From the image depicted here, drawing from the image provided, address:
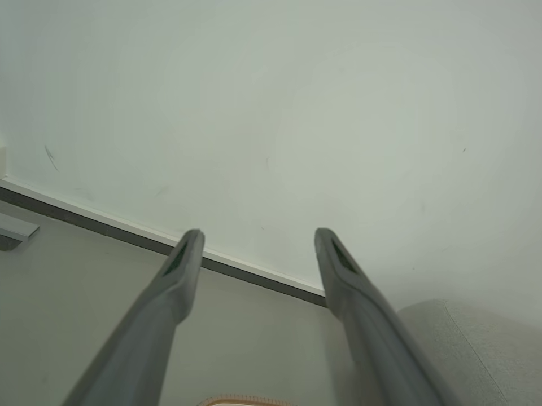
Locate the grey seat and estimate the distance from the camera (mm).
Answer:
(501, 356), 477 mm

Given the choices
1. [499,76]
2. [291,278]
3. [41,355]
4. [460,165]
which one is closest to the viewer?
[41,355]

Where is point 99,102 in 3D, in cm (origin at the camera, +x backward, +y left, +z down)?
(-55.1, 35.6, -21.0)

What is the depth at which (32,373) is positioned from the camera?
0.407 meters

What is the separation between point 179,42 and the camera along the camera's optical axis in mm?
513

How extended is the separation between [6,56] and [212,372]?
771 mm

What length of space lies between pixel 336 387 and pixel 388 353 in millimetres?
765

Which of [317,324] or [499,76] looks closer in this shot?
[499,76]

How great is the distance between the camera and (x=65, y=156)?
0.600 m

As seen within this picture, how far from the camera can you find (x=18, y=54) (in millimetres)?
496

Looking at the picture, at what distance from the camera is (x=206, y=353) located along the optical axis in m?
0.591

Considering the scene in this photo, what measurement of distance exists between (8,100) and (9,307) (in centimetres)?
42.8

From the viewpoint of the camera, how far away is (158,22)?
495mm

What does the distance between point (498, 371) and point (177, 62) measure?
0.798m

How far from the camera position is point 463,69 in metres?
0.570

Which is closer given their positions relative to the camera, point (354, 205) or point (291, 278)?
point (354, 205)

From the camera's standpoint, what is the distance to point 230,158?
2.071 ft

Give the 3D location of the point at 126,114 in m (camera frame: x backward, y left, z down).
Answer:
(-0.568, 0.305, -0.188)
